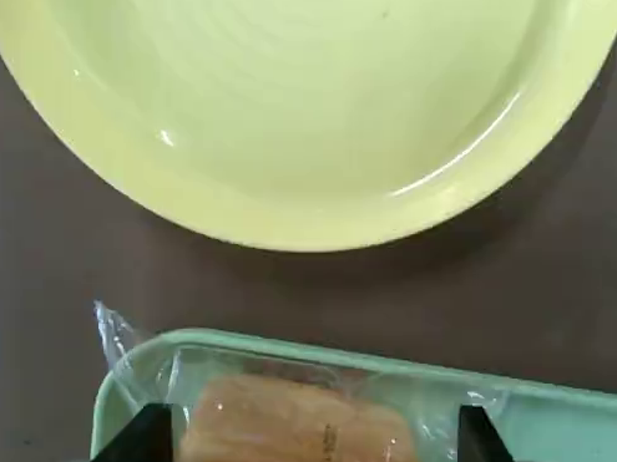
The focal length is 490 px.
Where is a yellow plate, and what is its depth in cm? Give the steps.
Position in the image: (294, 100)
Edge pixels: (30, 100), (578, 100)
Apparent span = 578 − 30 = 548 px
Physical span ≈ 15.9 cm
Depth = focal length × physical span / apparent span = 490 × 15.9 / 548 = 14.2 cm
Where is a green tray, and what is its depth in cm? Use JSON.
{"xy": [615, 445], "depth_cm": 18.0}
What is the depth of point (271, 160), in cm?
15.6
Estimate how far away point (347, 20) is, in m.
0.149
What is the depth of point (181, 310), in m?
0.170
